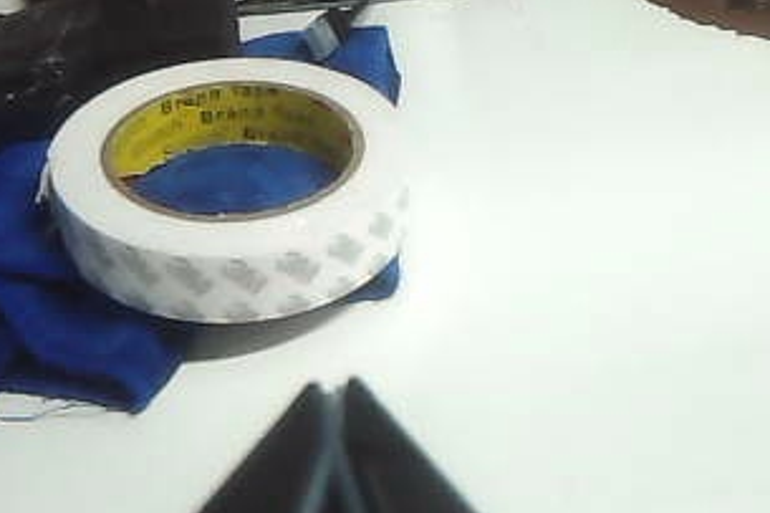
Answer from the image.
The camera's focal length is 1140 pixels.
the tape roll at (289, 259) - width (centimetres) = 10.0
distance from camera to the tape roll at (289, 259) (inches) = 12.3
